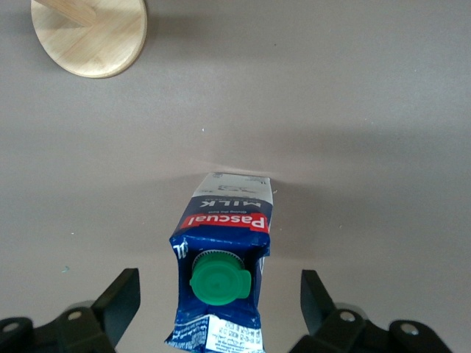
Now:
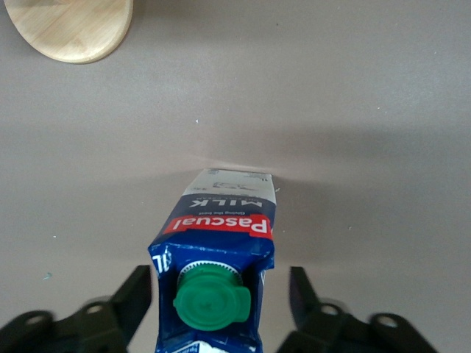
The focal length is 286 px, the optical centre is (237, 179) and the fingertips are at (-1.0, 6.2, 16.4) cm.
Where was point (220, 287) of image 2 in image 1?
[226, 270]
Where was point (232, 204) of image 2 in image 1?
[235, 205]
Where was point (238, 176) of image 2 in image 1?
[239, 180]
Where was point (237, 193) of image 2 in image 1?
[239, 195]
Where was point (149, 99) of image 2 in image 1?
[160, 110]
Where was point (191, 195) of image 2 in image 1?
[200, 197]
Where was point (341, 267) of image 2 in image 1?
[333, 262]
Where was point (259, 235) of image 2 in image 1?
[258, 230]
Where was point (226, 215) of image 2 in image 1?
[231, 214]
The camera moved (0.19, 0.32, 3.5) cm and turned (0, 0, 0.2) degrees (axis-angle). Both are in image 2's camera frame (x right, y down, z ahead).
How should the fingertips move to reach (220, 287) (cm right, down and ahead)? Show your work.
Match in image 1: (226, 270)
Lens distortion: small
Corrected for the turn = (226, 270) rotated by (0, 0, -0.2) degrees = (226, 270)
Disparity in y = 270 - 287 = -17 px
Pixels from centre = 270 - 179 = 91 px
Depth = (focal length * move down - pixels from centre * move ahead) / disparity = (286 * 0.32 - 91 * 3.5) / (-17) = (91.52 - 318.5) / (-17) = -226.98 / (-17) = 13.4 cm
Right of the camera = (x - centre x) * depth / focal length = (220 - 237) * 13.4 / 286 = -0.8 cm
Down from the camera = (y - centre y) * depth / focal length = (287 - 179) * 13.4 / 286 = 5.1 cm
Offset = (right, down, depth) - fingertips = (-0.8, 5.1, 13.4) - (-1.0, 6.2, 16.4) = (0.2, -1.1, -3.0) cm
Is that point where the fingertips would close? maybe
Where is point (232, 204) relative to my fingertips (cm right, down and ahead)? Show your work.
Match in image 1: (235, 205)
Lens distortion: small
Corrected for the turn = (235, 205) rotated by (0, 0, -0.2) degrees = (235, 205)
Disparity in x = 235 - 232 = 3 px, too small to triangulate
Estimated depth ~ 18.3 cm
Right of the camera = (x - centre x) * depth / focal length = (232 - 237) * 18.3 / 286 = -0.3 cm
Down from the camera = (y - centre y) * depth / focal length = (204 - 179) * 18.3 / 286 = 1.6 cm
Offset = (right, down, depth) - fingertips = (-0.3, 1.6, 18.3) - (-1.0, 6.2, 16.4) = (0.7, -4.6, 1.9) cm
Is that point where the fingertips would close? no
